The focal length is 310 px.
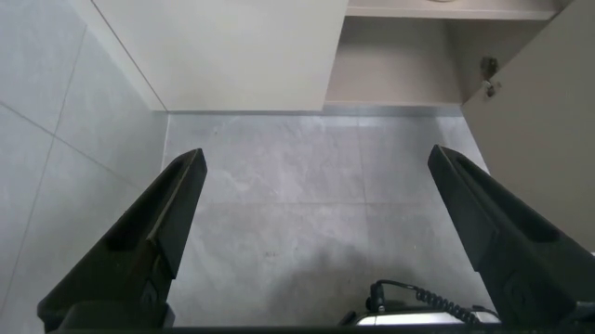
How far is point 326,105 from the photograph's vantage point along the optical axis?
74.8 cm

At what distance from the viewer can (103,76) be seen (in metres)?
0.546

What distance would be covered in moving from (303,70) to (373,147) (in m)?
0.344

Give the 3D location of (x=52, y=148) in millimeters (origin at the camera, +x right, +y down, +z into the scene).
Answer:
(-357, -37, 441)

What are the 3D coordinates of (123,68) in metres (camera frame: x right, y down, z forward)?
(-0.337, -0.208, 0.589)

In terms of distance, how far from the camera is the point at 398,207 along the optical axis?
800 millimetres

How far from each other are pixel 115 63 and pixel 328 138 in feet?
1.766

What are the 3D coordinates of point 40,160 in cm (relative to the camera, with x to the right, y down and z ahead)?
(-35.8, -2.0, 42.1)

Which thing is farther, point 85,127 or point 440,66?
point 440,66

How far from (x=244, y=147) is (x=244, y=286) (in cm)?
36.4

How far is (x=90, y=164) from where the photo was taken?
52.7 cm

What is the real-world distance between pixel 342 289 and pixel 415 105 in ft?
1.607

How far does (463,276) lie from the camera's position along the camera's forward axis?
0.757 metres

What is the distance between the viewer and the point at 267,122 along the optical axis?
86.8 centimetres

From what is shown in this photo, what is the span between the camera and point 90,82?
0.512 m

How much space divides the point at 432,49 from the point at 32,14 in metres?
0.823

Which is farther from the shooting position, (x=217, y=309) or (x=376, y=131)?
(x=376, y=131)

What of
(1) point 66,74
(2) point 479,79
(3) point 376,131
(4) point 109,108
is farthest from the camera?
(3) point 376,131

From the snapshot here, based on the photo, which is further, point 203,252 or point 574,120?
point 203,252

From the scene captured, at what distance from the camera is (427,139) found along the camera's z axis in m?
0.879

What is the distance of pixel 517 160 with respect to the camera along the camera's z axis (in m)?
0.586

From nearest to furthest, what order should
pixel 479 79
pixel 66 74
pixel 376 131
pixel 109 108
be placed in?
1. pixel 66 74
2. pixel 109 108
3. pixel 479 79
4. pixel 376 131

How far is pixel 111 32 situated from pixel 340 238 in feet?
2.129
